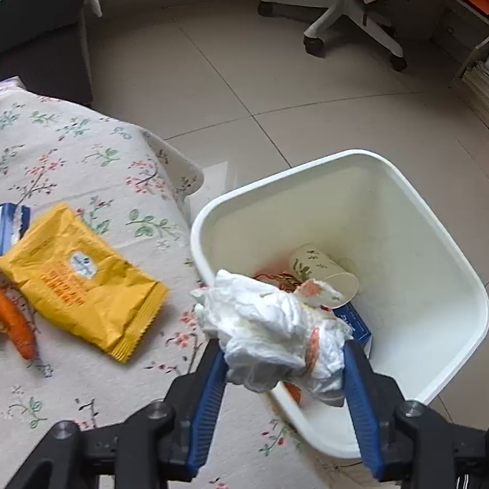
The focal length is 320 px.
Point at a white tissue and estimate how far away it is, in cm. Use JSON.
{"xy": [266, 330], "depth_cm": 10.9}
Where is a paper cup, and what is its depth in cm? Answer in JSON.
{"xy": [310, 263], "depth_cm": 41.5}
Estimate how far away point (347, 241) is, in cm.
41.1
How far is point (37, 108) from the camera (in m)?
0.257
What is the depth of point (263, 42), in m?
0.829
